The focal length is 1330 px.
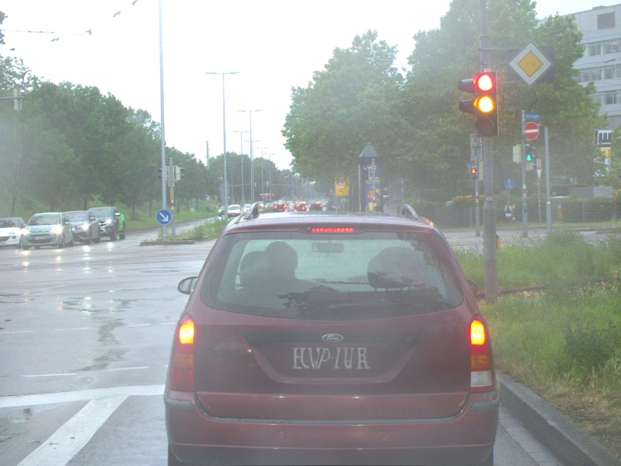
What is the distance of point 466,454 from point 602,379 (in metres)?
3.79

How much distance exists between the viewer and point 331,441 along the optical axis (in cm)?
604

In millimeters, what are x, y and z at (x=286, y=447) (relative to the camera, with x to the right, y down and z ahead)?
(-110, 969, 6052)

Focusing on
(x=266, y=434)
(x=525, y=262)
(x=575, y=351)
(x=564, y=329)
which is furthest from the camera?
(x=525, y=262)

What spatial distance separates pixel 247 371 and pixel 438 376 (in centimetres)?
87

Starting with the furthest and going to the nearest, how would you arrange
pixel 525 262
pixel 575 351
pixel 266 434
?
pixel 525 262
pixel 575 351
pixel 266 434

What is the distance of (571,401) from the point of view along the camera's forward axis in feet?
31.0

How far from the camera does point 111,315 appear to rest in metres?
6.15

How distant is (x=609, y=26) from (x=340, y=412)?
263cm

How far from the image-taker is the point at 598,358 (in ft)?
31.5

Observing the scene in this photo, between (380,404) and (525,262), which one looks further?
(525,262)

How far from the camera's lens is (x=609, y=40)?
7166 millimetres

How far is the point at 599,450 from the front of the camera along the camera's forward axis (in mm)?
7448

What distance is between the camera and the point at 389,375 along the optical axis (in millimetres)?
6101

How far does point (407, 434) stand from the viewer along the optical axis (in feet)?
19.8

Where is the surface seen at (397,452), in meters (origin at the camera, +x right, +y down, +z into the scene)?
(0.39, 0.99, 6.01)

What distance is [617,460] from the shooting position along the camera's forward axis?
24.1ft

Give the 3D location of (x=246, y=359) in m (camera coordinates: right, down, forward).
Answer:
(-0.30, 0.58, 6.15)

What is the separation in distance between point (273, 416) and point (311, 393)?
0.20 m

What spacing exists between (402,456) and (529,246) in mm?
18260

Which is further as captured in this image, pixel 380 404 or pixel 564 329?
pixel 564 329

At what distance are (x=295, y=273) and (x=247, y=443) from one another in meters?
0.80

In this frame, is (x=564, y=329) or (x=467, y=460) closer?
(x=467, y=460)
